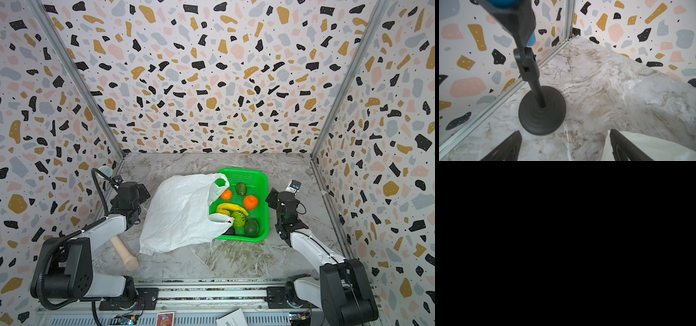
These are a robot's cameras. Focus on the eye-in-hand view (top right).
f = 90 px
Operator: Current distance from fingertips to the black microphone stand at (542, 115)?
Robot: About 120 millimetres from the black microphone stand at (542, 115).
